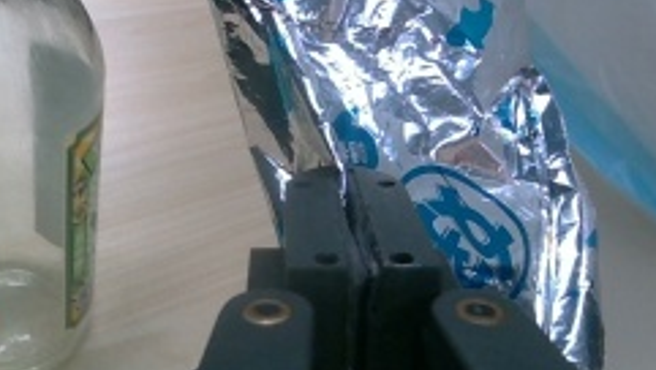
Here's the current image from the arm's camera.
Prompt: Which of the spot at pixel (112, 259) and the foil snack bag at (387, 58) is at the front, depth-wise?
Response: foil snack bag at (387, 58)

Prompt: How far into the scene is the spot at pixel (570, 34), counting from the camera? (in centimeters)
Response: 19.2

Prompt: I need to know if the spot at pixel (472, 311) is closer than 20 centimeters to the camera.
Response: Yep

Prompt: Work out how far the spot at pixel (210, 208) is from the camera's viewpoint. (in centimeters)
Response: 30.4

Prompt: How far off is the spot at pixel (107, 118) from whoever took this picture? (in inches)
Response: 13.2

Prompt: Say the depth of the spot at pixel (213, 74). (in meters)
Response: 0.404

